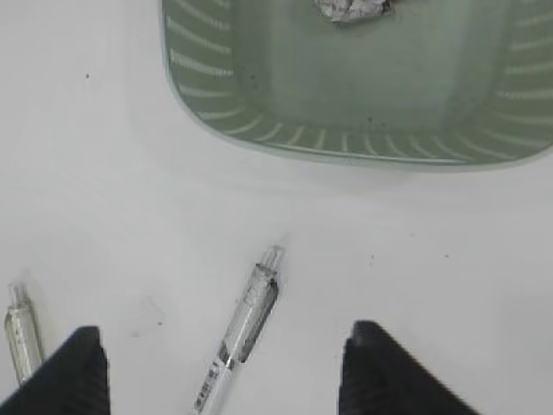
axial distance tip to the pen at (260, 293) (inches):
6.7
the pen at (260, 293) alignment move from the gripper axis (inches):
right by 0.9, down by 3.8
